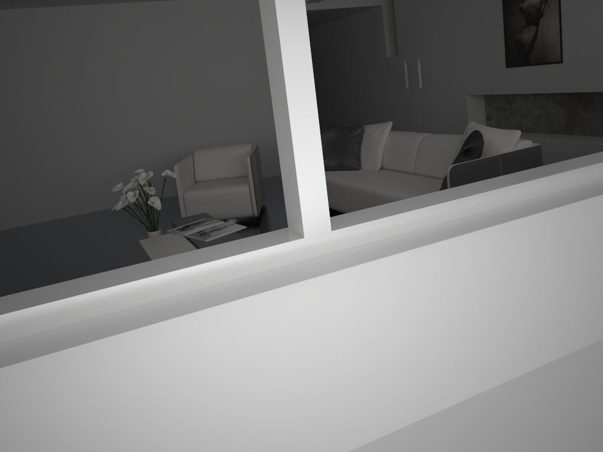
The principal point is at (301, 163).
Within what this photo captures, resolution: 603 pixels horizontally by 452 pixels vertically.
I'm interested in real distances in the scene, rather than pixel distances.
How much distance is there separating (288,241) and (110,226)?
188 inches

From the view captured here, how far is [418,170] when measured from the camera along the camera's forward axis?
15.0 feet

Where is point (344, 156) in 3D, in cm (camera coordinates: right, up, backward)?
(43, 7, -515)

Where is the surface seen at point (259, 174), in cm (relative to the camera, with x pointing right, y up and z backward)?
(-45, -12, -558)

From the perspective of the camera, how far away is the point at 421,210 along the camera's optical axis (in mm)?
1497

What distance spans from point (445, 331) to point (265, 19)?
137 centimetres

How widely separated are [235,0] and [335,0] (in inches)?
59.5

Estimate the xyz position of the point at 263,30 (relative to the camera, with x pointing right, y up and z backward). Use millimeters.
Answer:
(-100, 349, -1359)

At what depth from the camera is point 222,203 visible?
5033 mm

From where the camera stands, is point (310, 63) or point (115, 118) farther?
point (115, 118)

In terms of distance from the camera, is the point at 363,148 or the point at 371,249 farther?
the point at 363,148

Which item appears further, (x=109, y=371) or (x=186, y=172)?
(x=186, y=172)

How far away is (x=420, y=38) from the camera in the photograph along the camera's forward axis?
717 centimetres

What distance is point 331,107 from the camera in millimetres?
9972

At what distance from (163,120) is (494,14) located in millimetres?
4219

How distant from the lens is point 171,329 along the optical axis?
1.56 m

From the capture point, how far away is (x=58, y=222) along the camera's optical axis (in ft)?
20.1

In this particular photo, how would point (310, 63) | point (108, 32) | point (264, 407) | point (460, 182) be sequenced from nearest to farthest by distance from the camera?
point (310, 63)
point (264, 407)
point (460, 182)
point (108, 32)

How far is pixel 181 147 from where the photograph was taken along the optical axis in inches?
270

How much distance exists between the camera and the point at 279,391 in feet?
5.67

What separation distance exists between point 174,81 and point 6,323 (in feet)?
19.4

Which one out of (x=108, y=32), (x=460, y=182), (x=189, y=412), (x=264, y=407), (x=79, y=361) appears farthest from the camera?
(x=108, y=32)

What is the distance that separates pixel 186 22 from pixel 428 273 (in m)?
5.63
